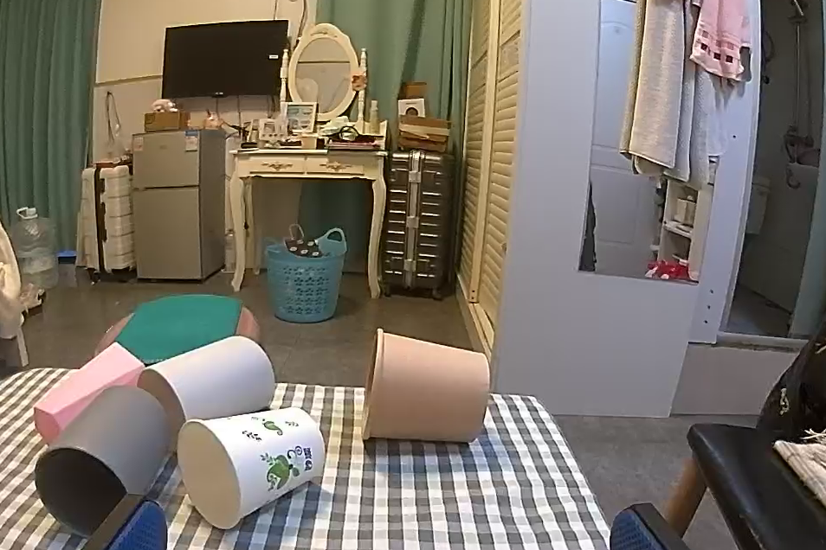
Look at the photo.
Does nudging the tan cup at (427, 393) toward the left edge of the picture mean closing in on the leaf-print cup at (240, 463) sideways?
yes

Working right-to-left across the frame, which of the leaf-print cup at (240, 463) and the tan cup at (427, 393) gets handled last, the tan cup at (427, 393) or the leaf-print cup at (240, 463)?
the leaf-print cup

